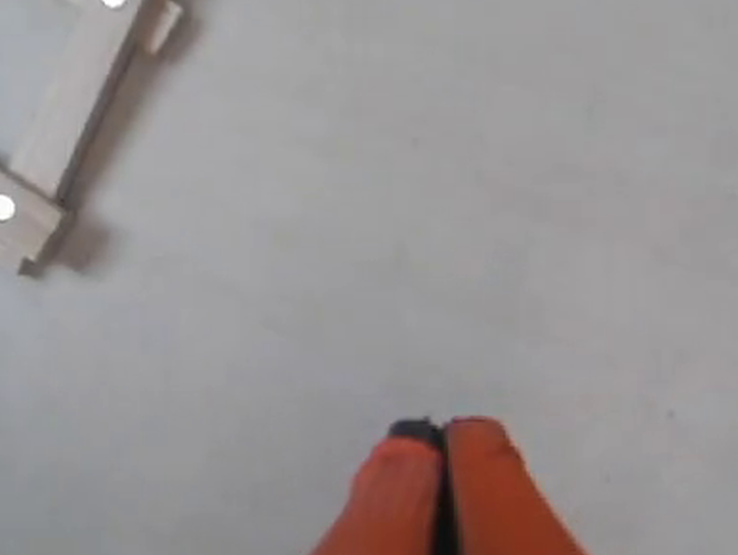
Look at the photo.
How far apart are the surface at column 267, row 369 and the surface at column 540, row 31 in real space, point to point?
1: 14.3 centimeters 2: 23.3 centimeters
1
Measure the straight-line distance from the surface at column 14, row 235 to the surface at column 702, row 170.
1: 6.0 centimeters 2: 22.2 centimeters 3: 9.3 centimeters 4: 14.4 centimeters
2
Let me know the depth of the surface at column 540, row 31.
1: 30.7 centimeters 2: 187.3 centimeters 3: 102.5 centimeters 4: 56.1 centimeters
1
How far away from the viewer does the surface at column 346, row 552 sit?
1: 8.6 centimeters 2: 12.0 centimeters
1
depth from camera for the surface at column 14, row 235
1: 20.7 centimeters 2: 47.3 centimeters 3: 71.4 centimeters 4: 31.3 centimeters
4
